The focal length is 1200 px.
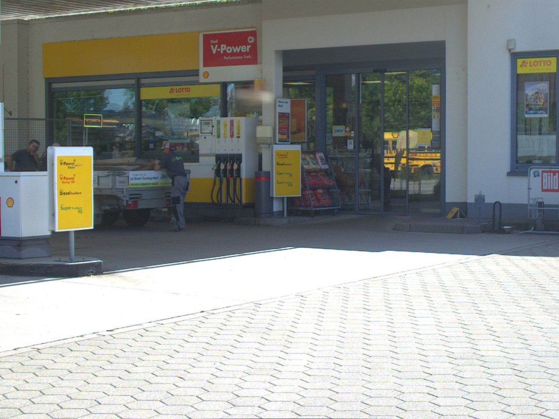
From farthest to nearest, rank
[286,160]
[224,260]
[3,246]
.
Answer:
[286,160] > [224,260] > [3,246]

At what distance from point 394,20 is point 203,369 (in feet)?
50.5

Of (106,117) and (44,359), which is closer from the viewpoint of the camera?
(44,359)

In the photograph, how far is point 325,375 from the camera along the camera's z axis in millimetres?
8326

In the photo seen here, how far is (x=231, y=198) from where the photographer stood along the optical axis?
2370 cm

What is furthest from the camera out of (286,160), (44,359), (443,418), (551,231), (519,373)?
(286,160)

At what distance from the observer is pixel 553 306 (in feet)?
37.7

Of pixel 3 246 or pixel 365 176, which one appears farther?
pixel 365 176

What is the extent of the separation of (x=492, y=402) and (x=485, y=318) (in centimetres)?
349

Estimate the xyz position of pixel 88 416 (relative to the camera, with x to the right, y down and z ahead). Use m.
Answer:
(-1.14, 1.23, 7.13)

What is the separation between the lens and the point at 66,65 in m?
28.0

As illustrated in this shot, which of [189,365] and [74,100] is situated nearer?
[189,365]

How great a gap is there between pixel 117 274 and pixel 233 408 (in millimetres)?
7223

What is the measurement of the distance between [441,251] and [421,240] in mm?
1810

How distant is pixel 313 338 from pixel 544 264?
598cm

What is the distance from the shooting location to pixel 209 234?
20.6 m

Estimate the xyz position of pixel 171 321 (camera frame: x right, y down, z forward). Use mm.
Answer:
(-991, 1016, 10970)

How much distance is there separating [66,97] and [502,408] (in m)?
22.6

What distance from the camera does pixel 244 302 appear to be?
39.8 feet

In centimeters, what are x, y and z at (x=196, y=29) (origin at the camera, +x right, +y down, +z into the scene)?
(-179, -387, 2587)

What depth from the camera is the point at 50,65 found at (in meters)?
28.5

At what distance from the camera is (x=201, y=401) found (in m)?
7.48

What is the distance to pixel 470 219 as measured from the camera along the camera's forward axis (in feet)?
71.9
